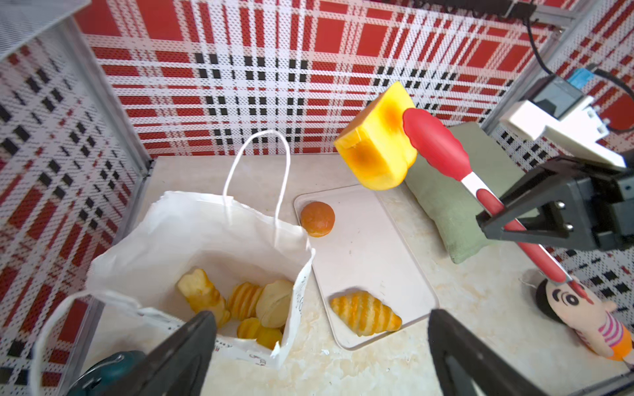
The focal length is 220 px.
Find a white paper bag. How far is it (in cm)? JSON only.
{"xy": [196, 230], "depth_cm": 35.3}
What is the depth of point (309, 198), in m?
0.660
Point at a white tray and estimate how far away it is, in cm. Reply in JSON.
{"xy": [364, 257], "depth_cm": 57.1}
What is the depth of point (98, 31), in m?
0.445
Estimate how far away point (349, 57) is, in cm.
59.4
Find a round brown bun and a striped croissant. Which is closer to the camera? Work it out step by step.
Round brown bun: at (318, 213), depth ~ 57.6 cm
Striped croissant: at (370, 318), depth ~ 44.0 cm
Comparison: 44.0 < 57.6
Closer: striped croissant
